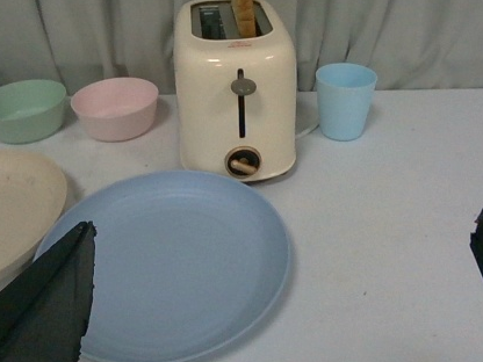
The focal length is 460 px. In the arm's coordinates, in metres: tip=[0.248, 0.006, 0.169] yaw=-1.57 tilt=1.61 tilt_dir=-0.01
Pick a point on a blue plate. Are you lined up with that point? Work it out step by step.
Blue plate: pixel (193, 245)
Where the gripper would land if lowered straight down: below the picture
Error right in the picture ≈ -0.048 m
Error up in the picture ≈ 0.260 m
Picture right, in the arm's axes = (cos(yaw), sin(yaw)) = (cos(-1.57), sin(-1.57)) = (0.001, -1.000)
Picture up, in the arm's axes = (-sin(yaw), cos(yaw)) = (1.000, 0.001)
Move = error right · picture right + error up · picture up = -0.048 · (0.001, -1.000) + 0.260 · (1.000, 0.001) = (0.260, 0.048) m
Target = tip + move = (0.248, 0.006) + (0.260, 0.048) = (0.508, 0.054) m
Distance to move = √(0.260² + 0.048²) = 0.264 m
Lined up (within 0.02 m)? 0.264 ≥ 0.02, so no
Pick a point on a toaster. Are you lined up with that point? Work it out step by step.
Toaster: pixel (236, 82)
Where the gripper would land if lowered straight down: below the picture
Error right in the picture ≈ -0.003 m
Error up in the picture ≈ 0.338 m
Picture right, in the arm's axes = (cos(yaw), sin(yaw)) = (cos(-1.57), sin(-1.57)) = (0.001, -1.000)
Picture up, in the arm's axes = (-sin(yaw), cos(yaw)) = (1.000, 0.001)
Move = error right · picture right + error up · picture up = -0.003 · (0.001, -1.000) + 0.338 · (1.000, 0.001) = (0.338, 0.003) m
Target = tip + move = (0.248, 0.006) + (0.338, 0.003) = (0.586, 0.009) m
Distance to move = √(0.338² + 0.003²) = 0.338 m
Lined up (within 0.02 m)? 0.338 ≥ 0.02, so no
